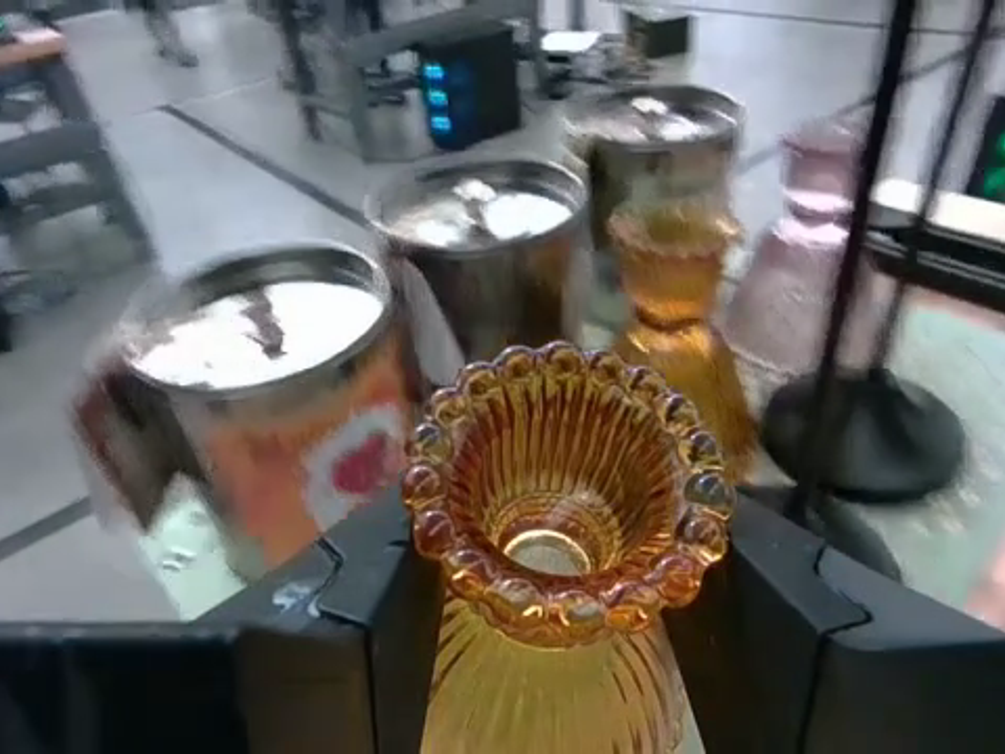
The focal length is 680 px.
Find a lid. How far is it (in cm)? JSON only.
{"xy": [264, 317], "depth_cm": 20.1}
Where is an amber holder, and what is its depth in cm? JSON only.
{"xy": [562, 453], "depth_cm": 9.3}
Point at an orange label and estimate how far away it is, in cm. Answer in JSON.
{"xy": [306, 461], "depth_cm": 18.6}
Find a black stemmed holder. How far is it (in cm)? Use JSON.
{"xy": [861, 432], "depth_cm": 24.1}
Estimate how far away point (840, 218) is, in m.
0.261
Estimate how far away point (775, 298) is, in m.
0.274
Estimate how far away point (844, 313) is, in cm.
15.0
